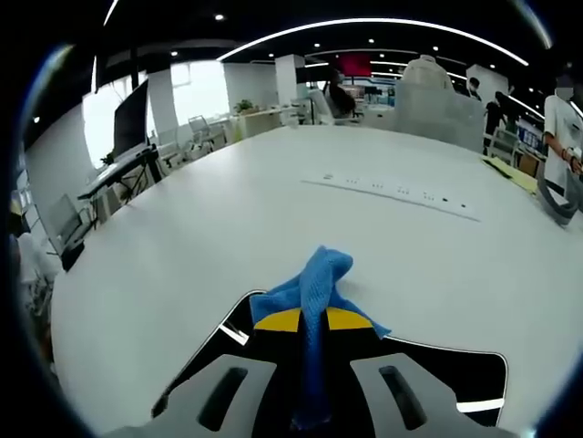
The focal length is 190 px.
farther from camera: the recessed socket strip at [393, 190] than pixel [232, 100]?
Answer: Nope.
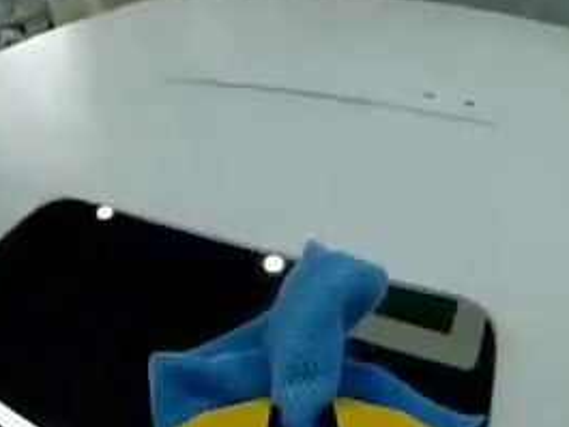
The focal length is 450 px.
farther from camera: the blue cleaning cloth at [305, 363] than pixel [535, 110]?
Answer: Nope.
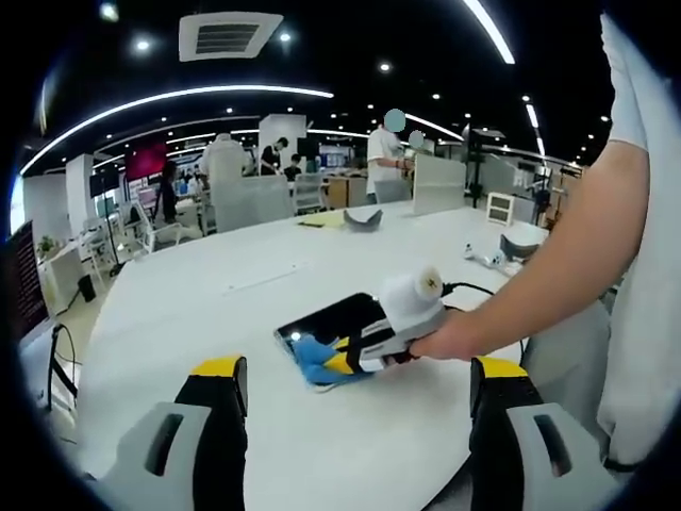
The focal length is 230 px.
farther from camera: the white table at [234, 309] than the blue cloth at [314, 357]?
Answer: Yep.
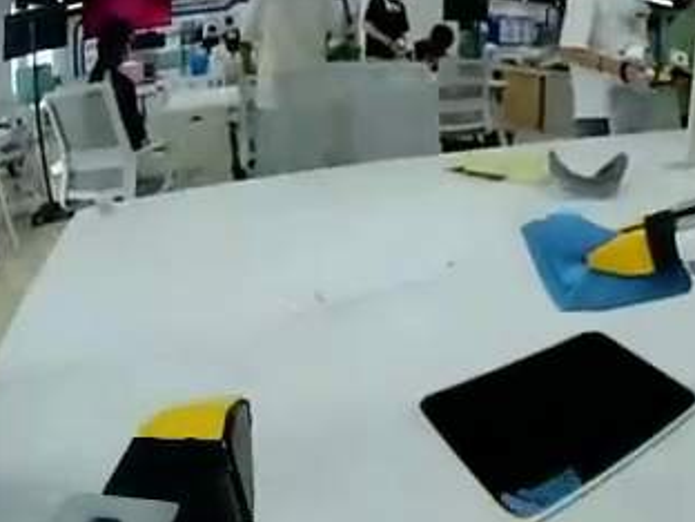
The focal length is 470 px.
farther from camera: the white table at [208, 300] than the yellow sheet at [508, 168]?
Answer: Nope.
